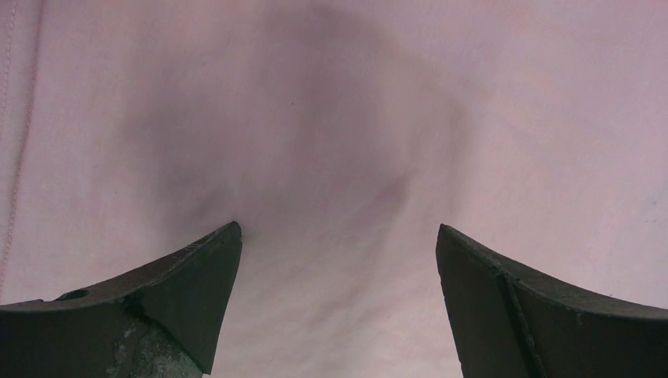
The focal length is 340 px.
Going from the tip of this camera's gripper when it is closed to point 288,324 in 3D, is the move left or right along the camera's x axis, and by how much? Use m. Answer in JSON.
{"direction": "left", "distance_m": 0.025}

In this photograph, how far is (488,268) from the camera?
9.7 cm

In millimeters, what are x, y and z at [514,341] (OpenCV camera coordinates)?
(43, 37, 83)

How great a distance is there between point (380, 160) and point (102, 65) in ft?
0.386

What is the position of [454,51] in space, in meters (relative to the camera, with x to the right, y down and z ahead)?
(0.053, -0.066, 0.158)

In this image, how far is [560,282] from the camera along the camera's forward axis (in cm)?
8.5

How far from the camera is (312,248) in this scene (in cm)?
16.6

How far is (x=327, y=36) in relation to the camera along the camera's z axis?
0.463ft

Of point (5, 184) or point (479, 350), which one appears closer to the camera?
point (479, 350)

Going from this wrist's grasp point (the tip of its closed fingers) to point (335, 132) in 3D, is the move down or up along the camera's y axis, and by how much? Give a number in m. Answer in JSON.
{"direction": "up", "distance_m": 0.044}

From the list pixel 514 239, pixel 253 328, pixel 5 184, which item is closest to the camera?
pixel 5 184

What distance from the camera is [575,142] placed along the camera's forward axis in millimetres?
195

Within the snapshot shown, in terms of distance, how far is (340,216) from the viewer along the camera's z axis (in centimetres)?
16.6

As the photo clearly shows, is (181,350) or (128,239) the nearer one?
(181,350)

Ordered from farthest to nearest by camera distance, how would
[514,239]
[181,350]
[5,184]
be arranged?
[514,239]
[5,184]
[181,350]

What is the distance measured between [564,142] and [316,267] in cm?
15.6

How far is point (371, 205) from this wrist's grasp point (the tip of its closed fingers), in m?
0.028

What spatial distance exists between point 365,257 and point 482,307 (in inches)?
3.18

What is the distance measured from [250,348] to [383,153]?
0.390ft

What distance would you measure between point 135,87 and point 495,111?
0.164 m

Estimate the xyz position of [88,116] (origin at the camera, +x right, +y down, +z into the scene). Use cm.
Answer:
(-9.4, -2.8, 12.5)

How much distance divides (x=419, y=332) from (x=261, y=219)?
0.119 meters

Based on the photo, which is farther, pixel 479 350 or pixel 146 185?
pixel 146 185

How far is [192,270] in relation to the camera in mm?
99

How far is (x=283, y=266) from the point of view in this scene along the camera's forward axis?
6.50 inches

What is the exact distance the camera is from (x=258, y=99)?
0.140 meters

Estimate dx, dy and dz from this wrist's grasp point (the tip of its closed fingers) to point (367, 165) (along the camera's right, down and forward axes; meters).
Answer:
(0.014, -0.030, 0.013)
